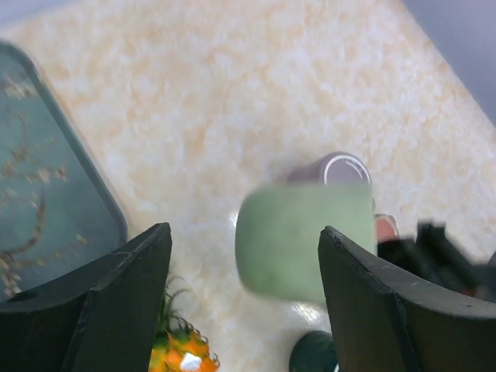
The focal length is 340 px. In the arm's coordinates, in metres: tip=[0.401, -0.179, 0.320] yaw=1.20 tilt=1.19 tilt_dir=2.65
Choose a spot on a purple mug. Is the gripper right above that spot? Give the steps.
Purple mug: pixel (332, 168)
Going straight down, the gripper lands at: (175, 276)
Offset right in the picture ≈ 0.179 m
Offset up in the picture ≈ 0.131 m
Picture right, in the arm's axes = (cos(yaw), sin(yaw)) = (cos(1.20), sin(1.20)) = (0.362, 0.932)
Picture up, in the arm's axes = (-sin(yaw), cos(yaw)) = (-0.932, 0.362)
Move = offset right × picture right + offset up × picture up = 0.179 × (0.362, 0.932) + 0.131 × (-0.932, 0.362) = (-0.057, 0.214) m
Target = tip + move = (0.401, -0.179) + (-0.057, 0.214) = (0.344, 0.035) m
Distance to move = √((-0.057)² + 0.214²) = 0.221 m
Lined up (within 0.02 m)? 0.221 ≥ 0.02, so no
